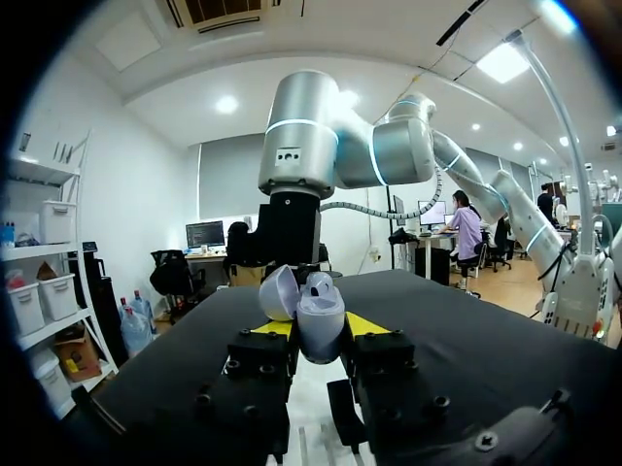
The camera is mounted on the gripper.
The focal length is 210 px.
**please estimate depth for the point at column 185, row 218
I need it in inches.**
About 106.9 in.

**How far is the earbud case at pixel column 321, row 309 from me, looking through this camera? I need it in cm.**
About 9.9 cm.

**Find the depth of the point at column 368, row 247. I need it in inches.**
About 119.9 in.

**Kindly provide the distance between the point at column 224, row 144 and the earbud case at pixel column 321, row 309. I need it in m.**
About 3.404 m.

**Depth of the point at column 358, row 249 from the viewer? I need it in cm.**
About 303.2 cm.

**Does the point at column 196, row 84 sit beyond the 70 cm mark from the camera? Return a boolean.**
True

